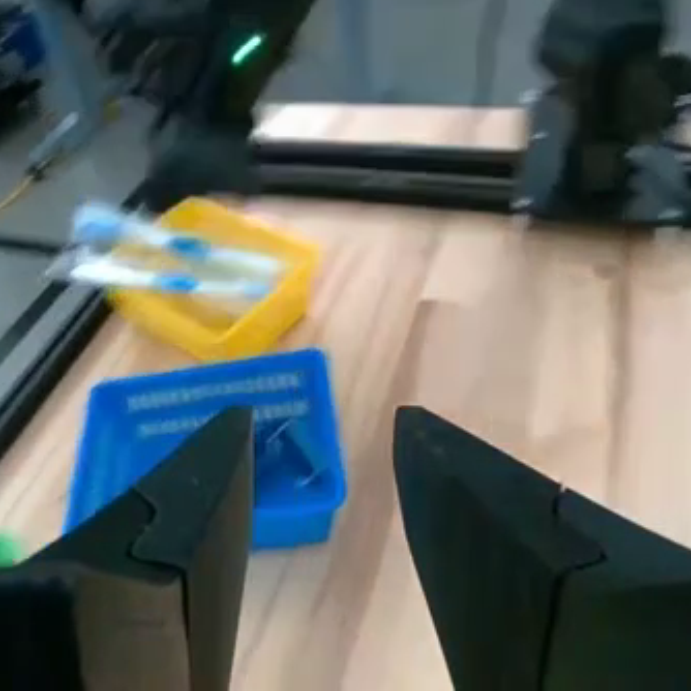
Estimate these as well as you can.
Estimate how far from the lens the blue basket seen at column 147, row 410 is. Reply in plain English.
The blue basket seen at column 147, row 410 appears at a camera distance of 44.0 centimeters.
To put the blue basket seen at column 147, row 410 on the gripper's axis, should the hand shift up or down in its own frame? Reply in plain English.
For pointing at the blue basket seen at column 147, row 410, the required vertical shift in the end effector's frame is down.
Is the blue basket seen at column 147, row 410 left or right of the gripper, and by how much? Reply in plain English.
For the fingers to line up with the blue basket seen at column 147, row 410, the hand should shift 8.9 centimeters left.
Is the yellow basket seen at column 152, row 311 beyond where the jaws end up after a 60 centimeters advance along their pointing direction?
no
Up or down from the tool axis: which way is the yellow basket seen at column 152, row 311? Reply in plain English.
To aim directly at the yellow basket seen at column 152, row 311, the end effector must shift, in its own frame, down.
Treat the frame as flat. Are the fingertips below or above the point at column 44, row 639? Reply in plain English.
In the frame, the fingertips are above the point at column 44, row 639.
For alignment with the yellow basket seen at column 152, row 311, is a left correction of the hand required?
yes
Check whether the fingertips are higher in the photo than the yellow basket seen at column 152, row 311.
No.
